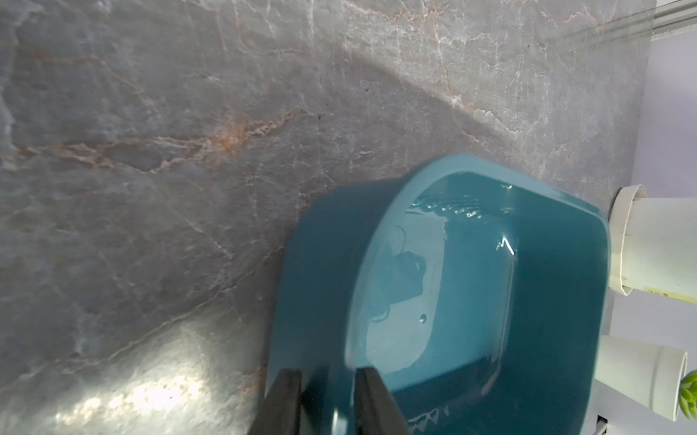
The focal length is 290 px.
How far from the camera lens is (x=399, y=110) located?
0.568 feet

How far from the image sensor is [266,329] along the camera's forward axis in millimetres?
132

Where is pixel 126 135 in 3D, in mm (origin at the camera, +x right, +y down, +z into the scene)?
(-74, -26, 93)

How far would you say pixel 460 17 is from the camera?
0.202 meters

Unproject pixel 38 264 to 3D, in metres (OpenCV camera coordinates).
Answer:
(-0.094, 0.013, 0.082)

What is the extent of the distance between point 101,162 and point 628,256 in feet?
2.027

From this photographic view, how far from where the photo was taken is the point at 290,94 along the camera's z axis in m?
0.129

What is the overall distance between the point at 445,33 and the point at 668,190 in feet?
1.993

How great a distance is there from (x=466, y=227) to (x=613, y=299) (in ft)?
1.756

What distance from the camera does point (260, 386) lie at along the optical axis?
13.2 cm

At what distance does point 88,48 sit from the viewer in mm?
85

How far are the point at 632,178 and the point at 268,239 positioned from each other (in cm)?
70.2

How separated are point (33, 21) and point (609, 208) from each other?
0.622m

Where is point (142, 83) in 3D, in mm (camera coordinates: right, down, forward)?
(-70, -42, 94)

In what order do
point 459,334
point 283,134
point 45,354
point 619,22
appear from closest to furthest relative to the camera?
point 45,354, point 283,134, point 459,334, point 619,22

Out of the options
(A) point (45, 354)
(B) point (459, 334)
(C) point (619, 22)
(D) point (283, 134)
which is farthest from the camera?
(C) point (619, 22)

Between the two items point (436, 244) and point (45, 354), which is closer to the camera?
point (45, 354)

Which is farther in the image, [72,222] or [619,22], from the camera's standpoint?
[619,22]

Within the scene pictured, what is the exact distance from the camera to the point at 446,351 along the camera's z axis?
213mm

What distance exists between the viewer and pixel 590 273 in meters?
0.219

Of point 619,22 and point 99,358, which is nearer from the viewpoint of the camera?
point 99,358

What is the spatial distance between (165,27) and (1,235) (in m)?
0.079

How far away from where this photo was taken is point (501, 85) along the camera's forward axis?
24.4 cm
